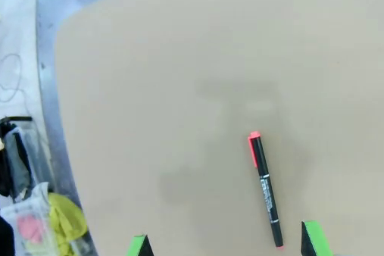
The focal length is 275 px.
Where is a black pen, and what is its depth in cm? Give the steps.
Location: (265, 190)
Endpoints: (253, 132), (279, 246)
Size in the image = sqrt((279 - 253)^2 + (246 - 132)^2) = 117 px
True size: about 13.3 cm
Distance = focal length * true size / size in the image = 275 * 13.3 / 117 = 31.3 cm
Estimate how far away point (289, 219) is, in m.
0.306
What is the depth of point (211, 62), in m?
0.298
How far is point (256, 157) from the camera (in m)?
0.294
